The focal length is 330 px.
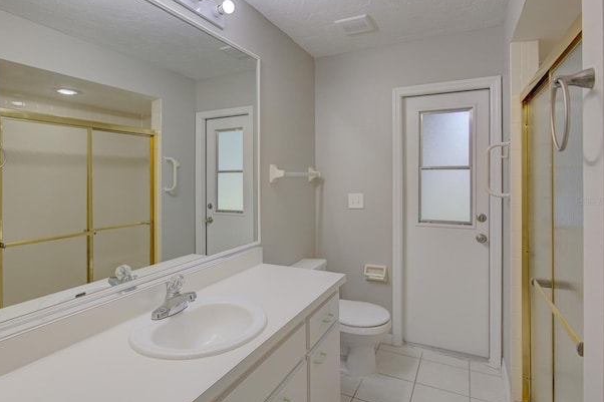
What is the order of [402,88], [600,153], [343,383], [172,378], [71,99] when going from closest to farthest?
[600,153]
[172,378]
[71,99]
[343,383]
[402,88]

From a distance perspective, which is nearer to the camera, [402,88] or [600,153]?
[600,153]

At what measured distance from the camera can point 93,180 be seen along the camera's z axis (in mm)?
1090

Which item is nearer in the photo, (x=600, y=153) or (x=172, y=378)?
(x=600, y=153)

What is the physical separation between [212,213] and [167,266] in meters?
0.39

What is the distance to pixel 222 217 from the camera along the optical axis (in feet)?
5.77

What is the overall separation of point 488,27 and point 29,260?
9.00 ft

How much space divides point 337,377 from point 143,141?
1439mm

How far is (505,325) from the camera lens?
2.12 meters

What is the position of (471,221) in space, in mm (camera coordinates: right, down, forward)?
(1190, 142, 2325)

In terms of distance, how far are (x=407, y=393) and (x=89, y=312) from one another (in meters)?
1.79

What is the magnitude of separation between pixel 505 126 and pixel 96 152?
2182 millimetres

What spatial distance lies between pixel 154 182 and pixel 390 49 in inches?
79.6

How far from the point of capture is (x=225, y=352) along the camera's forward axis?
925 mm

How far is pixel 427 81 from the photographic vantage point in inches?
93.7

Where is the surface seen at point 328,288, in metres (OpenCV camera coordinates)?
(0.12, 0.41, 1.52)

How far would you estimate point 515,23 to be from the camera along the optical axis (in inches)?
61.6

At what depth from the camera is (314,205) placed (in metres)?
2.75

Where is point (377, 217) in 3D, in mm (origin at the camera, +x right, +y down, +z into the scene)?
(590, 126, 2558)

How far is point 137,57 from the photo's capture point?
4.22 ft

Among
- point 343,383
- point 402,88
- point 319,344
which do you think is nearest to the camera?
point 319,344

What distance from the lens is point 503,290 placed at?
2.19m

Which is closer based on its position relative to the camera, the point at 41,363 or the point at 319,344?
the point at 41,363
